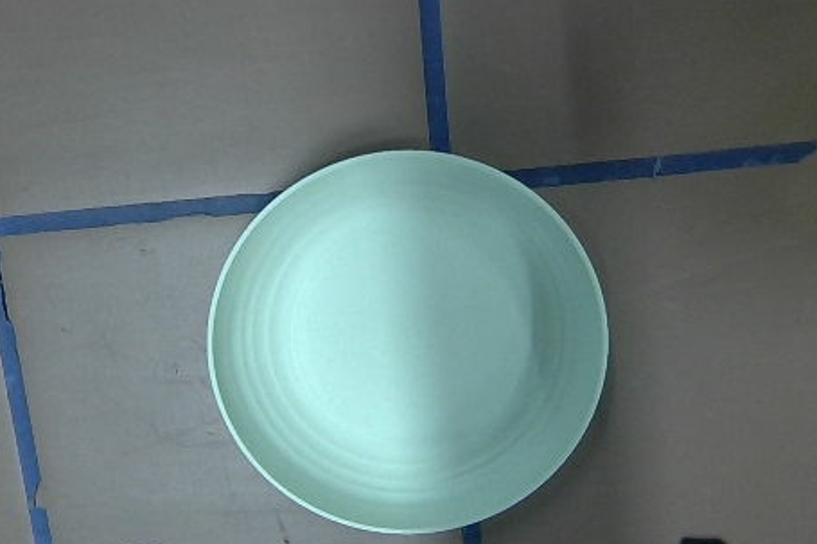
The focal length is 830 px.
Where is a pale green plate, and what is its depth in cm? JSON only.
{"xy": [410, 324], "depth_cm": 43.8}
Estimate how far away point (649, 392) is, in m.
0.446
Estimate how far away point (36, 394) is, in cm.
45.7
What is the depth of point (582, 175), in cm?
42.4
